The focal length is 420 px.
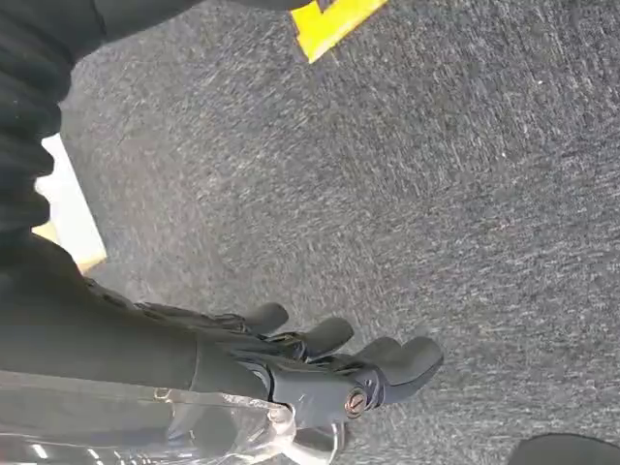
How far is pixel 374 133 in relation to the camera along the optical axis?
0.758 m

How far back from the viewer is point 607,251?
0.566 m

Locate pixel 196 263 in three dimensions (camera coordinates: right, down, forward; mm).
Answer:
(-332, 92, 1246)

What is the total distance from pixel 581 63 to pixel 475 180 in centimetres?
21.2

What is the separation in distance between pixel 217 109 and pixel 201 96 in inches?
2.56

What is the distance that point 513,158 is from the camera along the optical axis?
0.614m

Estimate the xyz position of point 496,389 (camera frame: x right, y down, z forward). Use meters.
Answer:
(0.334, 0.282, 0.727)

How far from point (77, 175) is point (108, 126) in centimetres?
34.3

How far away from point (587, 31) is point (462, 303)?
447 mm

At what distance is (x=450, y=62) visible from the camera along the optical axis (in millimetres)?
639

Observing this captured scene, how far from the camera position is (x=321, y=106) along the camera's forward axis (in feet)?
2.697

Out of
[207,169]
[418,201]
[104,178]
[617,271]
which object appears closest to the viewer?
[617,271]

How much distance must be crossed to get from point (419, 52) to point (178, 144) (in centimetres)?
72.8

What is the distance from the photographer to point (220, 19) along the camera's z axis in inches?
37.04

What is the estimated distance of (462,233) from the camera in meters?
0.695

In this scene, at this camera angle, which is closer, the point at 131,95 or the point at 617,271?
the point at 617,271

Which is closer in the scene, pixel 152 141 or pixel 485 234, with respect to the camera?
pixel 485 234

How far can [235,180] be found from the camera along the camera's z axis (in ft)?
3.419

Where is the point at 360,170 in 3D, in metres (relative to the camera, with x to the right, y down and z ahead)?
(0.097, -0.119, 0.796)

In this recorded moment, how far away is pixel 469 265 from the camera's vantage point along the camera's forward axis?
2.305 ft

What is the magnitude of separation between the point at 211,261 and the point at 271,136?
1.442 ft

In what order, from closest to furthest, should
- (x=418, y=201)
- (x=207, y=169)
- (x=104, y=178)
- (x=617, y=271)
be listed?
(x=617, y=271), (x=418, y=201), (x=207, y=169), (x=104, y=178)

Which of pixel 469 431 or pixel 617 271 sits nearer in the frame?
pixel 617 271
